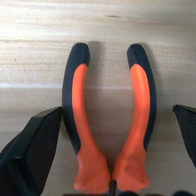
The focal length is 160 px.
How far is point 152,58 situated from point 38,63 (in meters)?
0.08

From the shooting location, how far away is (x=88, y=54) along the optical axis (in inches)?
4.16

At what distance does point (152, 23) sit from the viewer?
12.4cm

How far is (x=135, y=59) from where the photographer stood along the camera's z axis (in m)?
0.10

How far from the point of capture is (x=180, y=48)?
12.0cm

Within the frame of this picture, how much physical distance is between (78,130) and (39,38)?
75mm

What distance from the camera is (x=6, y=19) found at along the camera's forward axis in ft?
0.39

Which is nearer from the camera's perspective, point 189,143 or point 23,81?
point 189,143

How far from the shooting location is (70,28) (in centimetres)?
12.1

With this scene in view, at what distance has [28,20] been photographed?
0.12m

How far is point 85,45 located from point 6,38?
5.9 centimetres

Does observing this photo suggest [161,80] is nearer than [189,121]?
No

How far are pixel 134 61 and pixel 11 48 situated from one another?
3.42 inches

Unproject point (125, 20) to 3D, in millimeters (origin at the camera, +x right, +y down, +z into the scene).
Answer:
(22, -60, 124)

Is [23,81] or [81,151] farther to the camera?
[23,81]

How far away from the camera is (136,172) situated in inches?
3.49

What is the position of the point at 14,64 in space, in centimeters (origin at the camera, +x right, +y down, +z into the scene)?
(-5.8, -2.4, 11.3)
